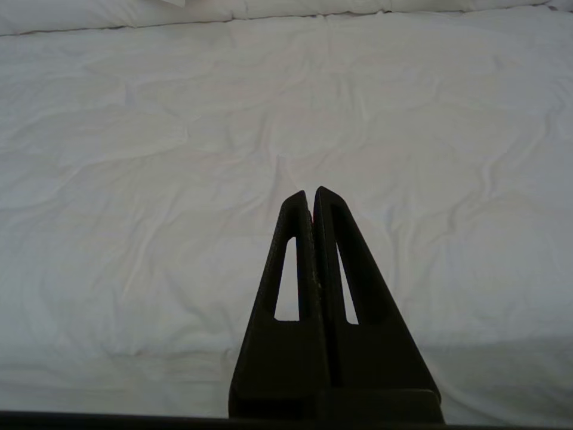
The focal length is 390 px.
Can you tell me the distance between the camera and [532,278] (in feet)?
1.41

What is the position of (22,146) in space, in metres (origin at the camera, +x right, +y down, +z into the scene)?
(-0.437, -0.114, 0.627)

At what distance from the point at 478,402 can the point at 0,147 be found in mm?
782

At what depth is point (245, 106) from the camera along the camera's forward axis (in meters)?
0.72

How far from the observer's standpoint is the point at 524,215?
0.49 m

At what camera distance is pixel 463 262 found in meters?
0.44

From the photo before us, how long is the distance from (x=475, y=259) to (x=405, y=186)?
0.14 meters

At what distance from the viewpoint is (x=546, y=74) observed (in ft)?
2.62

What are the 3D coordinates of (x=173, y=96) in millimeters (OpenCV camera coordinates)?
(-221, -232, 754)

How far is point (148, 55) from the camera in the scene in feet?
2.96

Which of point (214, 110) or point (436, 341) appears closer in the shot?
point (436, 341)

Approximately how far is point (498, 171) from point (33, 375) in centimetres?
64.4

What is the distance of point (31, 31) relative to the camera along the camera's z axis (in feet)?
3.35

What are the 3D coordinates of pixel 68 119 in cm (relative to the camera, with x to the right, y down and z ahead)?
(-39.5, -17.4, 69.0)

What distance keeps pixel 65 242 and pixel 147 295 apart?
13.9 cm

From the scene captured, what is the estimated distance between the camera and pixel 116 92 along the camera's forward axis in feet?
2.51

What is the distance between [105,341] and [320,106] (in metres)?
0.52

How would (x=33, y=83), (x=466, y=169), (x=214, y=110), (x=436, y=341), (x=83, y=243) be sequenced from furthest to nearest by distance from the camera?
1. (x=33, y=83)
2. (x=214, y=110)
3. (x=466, y=169)
4. (x=83, y=243)
5. (x=436, y=341)

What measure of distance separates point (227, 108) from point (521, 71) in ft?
2.03

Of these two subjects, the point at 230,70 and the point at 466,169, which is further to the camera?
the point at 230,70

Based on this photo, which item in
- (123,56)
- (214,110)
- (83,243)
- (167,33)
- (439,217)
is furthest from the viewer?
(167,33)

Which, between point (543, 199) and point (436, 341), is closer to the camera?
point (436, 341)

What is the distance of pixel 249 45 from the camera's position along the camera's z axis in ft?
3.10
